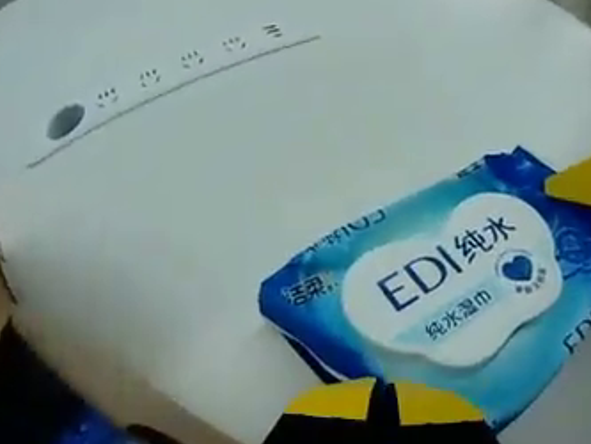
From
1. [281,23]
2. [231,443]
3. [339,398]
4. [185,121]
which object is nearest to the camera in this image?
[339,398]

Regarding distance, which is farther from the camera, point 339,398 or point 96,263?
point 96,263

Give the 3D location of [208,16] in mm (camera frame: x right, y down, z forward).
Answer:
(-106, -216, 357)

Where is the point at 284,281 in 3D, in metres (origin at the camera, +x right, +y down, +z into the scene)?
(-0.005, 0.023, 0.147)

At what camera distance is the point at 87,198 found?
0.236 metres

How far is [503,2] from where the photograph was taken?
40.7cm

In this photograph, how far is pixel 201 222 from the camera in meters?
0.222

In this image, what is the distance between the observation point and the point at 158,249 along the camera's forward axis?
21.3 centimetres

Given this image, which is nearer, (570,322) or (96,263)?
(570,322)

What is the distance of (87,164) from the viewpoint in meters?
0.252

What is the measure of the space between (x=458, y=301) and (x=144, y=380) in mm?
160

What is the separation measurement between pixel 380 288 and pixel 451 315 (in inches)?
1.19

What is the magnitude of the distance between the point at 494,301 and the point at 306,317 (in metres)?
0.076

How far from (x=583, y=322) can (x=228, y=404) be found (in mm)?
167

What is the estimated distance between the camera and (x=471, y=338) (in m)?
0.122

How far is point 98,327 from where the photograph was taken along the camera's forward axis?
189 millimetres

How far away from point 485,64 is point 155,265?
33.7 cm

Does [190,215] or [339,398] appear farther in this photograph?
[190,215]

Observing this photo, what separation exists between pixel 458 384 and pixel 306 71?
0.264 m

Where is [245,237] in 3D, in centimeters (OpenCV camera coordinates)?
(-2.9, 0.9, 21.6)

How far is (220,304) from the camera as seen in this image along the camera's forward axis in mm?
195

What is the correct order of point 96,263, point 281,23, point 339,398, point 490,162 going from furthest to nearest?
1. point 281,23
2. point 96,263
3. point 490,162
4. point 339,398

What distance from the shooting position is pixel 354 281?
14.5 centimetres
